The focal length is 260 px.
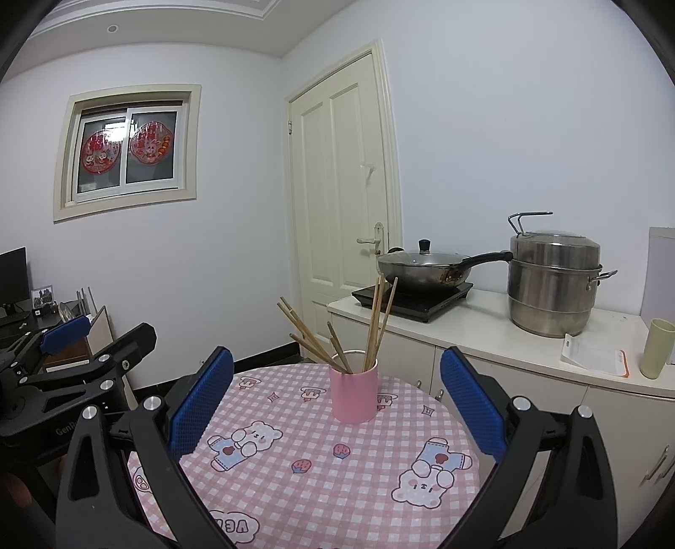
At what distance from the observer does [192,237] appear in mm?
1479

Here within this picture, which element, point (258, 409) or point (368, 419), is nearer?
point (368, 419)

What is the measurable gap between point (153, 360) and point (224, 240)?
96.0 cm

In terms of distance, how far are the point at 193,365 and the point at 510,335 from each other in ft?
5.931

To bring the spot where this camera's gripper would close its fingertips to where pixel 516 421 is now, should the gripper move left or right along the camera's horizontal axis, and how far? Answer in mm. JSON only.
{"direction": "right", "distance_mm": 58}

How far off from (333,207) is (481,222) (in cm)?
87.7

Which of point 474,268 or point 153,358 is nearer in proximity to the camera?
point 474,268

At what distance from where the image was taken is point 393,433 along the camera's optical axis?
362mm

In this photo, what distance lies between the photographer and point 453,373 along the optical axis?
0.102 metres

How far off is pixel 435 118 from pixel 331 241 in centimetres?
92.5

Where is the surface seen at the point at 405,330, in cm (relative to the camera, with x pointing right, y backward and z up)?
(17.3, -62.7, -13.9)

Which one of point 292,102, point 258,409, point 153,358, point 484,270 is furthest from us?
point 292,102

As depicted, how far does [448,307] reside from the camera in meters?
0.751

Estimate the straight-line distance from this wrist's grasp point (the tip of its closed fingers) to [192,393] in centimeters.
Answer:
7.5

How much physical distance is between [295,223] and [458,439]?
171.2 centimetres

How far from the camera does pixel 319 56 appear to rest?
133.2 cm

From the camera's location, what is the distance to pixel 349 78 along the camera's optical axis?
3.934 ft

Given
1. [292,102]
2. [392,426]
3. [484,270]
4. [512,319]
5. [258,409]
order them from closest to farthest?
[392,426], [258,409], [512,319], [484,270], [292,102]

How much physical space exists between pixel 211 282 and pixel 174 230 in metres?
0.425

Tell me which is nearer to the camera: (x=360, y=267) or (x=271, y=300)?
(x=360, y=267)

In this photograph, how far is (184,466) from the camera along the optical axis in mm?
270

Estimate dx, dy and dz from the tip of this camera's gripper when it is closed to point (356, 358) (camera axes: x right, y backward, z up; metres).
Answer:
(0.035, -0.320, -0.113)

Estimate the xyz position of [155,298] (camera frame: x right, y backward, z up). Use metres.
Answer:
(-1.137, -1.357, -0.149)

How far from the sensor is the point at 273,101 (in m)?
1.677

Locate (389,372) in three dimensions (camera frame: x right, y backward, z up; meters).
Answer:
(0.148, -0.681, -0.270)

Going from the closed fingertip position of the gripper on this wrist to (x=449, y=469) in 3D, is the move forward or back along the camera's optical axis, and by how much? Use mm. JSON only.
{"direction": "forward", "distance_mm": 135}

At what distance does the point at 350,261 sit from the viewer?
57.95 inches
